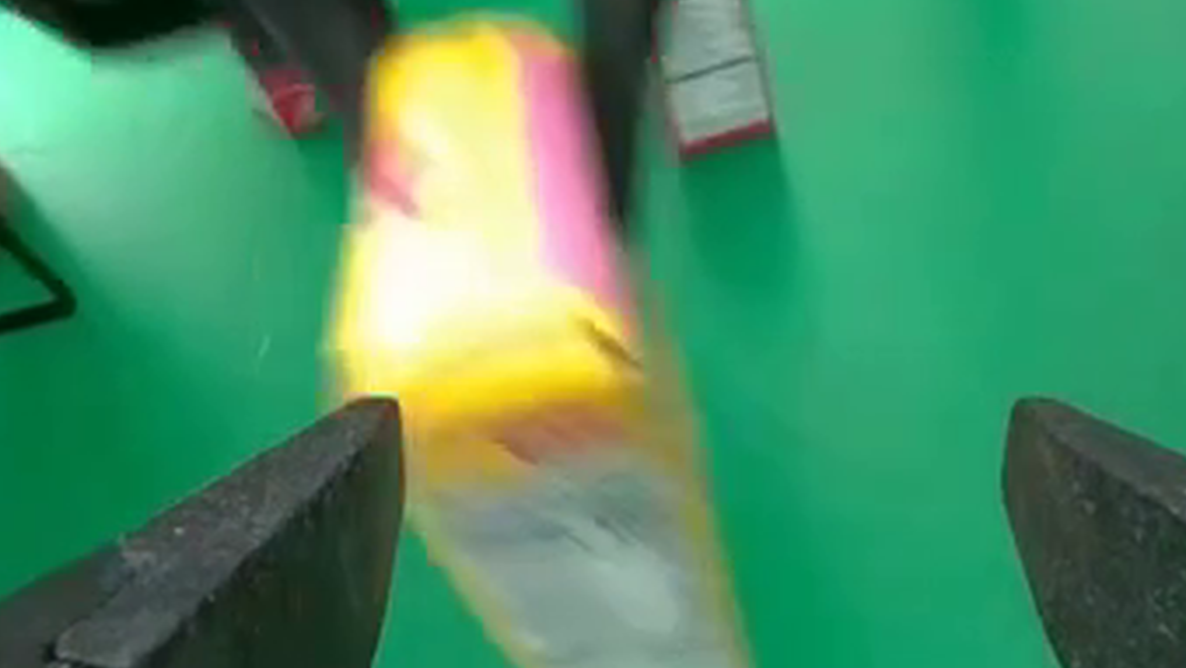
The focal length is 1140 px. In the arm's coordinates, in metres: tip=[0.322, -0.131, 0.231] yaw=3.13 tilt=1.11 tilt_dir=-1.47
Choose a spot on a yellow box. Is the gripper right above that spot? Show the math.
Yellow box: pixel (481, 327)
Going straight down, the gripper lands: below the image
Error right in the image ≈ -0.031 m
Error up in the image ≈ 0.035 m
Image right, in the arm's axes = (cos(yaw), sin(yaw)) = (cos(3.13), sin(3.13)) = (-1.000, 0.012)
Image up, in the arm's axes = (-sin(yaw), cos(yaw)) = (-0.012, -1.000)
Move = error right × image right + error up × image up = -0.031 × (-1.000, 0.012) + 0.035 × (-0.012, -1.000) = (0.031, -0.035) m
Goal = tip + move = (0.322, -0.131) + (0.031, -0.035) = (0.353, -0.166) m
Distance to move = √(0.031² + (-0.035)²) = 0.047 m
Lined up (within 0.02 m)? 0.047 ≥ 0.02, so no
